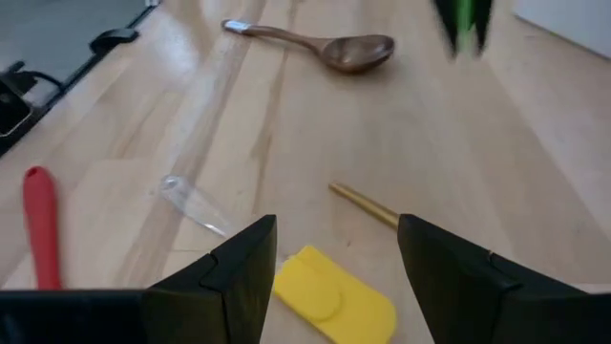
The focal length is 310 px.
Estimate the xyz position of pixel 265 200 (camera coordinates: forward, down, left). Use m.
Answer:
(0.196, 0.016, 0.026)

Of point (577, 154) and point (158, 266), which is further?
point (577, 154)

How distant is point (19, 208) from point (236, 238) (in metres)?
0.220

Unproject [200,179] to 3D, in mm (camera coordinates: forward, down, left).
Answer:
(214, 3, 73)

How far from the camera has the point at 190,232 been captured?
184 millimetres

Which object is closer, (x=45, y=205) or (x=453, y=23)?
(x=453, y=23)

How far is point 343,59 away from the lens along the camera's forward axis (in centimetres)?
28.2

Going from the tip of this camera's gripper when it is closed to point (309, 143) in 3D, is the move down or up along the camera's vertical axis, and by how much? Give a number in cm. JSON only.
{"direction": "up", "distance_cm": 4.1}

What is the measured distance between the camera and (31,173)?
0.222 meters

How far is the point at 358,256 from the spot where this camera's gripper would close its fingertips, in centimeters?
6.2

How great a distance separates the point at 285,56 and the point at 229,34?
0.104 m

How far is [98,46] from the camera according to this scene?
1.296 ft

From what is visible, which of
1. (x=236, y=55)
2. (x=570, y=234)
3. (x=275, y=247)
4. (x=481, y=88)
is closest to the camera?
(x=275, y=247)

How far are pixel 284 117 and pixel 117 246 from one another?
147mm

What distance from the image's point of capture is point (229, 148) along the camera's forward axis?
0.765 feet

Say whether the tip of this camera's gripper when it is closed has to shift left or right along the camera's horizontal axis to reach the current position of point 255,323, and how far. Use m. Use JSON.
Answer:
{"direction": "left", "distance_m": 0.024}

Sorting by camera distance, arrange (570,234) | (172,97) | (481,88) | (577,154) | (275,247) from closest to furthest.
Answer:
(275,247), (570,234), (577,154), (481,88), (172,97)

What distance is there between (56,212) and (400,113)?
0.254 meters

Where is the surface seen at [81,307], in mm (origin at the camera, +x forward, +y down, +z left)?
(35, 15, 26)

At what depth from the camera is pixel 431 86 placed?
26.2 centimetres

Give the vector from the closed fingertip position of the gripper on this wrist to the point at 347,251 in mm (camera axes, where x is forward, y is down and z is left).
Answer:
(57, 23, -11)

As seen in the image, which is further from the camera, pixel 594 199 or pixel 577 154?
pixel 577 154

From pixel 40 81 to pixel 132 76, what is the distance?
0.086 meters

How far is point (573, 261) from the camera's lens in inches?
5.91

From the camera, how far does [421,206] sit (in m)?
0.181

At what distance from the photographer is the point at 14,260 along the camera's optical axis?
0.183 metres

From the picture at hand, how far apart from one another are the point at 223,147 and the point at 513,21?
332 mm
